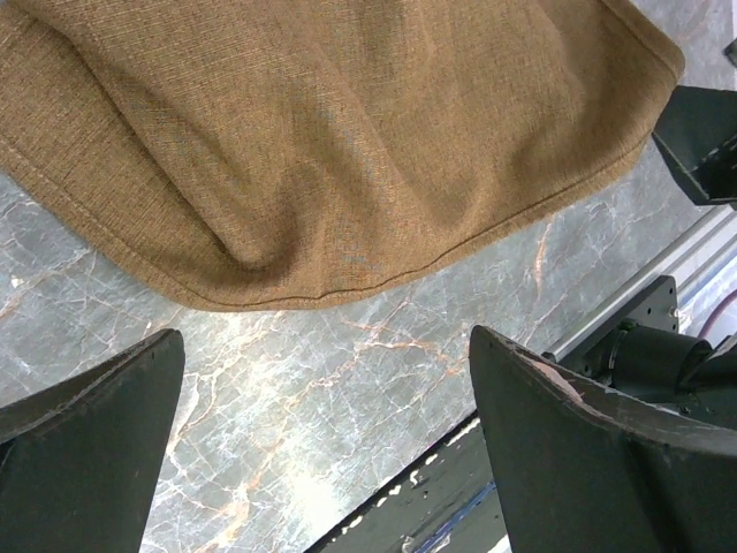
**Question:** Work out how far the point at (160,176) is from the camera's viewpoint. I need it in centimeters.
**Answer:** 21.5 centimeters

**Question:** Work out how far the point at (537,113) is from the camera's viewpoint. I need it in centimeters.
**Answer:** 32.5 centimeters

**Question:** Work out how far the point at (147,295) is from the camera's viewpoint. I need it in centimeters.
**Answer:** 22.0 centimeters

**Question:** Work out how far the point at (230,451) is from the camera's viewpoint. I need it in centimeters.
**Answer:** 25.5 centimeters

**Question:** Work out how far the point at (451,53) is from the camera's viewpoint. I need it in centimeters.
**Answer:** 30.0 centimeters

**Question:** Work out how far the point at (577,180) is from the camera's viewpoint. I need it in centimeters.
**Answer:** 31.1 centimeters

